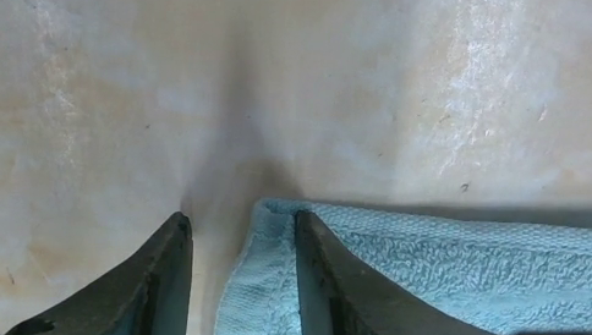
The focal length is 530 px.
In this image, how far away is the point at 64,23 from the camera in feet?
0.395

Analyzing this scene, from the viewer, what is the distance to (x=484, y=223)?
0.503 ft

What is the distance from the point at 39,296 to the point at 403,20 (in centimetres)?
13.4

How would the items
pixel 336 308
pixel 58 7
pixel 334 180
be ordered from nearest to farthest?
1. pixel 336 308
2. pixel 58 7
3. pixel 334 180

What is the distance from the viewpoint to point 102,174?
0.460 feet

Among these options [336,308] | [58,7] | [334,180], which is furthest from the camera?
[334,180]

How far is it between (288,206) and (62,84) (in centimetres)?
6.7

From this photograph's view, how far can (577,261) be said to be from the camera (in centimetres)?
15.6

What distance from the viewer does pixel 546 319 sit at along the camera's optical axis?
165 millimetres

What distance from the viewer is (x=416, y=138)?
0.141 meters

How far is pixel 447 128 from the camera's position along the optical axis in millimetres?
141

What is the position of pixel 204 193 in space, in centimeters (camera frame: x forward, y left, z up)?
(14.5, 2.6, -0.7)

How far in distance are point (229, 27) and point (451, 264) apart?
9.1cm

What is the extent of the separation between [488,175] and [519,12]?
44mm

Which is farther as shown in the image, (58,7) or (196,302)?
(196,302)

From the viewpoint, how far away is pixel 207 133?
13.7 centimetres

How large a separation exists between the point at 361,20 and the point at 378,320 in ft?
0.244

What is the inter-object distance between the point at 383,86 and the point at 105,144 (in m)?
0.074

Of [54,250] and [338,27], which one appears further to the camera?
[54,250]

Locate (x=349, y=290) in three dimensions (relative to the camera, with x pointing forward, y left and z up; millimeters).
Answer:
(92, -9, -21)

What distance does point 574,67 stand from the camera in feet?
0.443

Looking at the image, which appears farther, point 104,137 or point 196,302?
point 196,302

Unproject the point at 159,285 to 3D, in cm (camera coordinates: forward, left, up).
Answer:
(9.3, 2.5, -2.1)
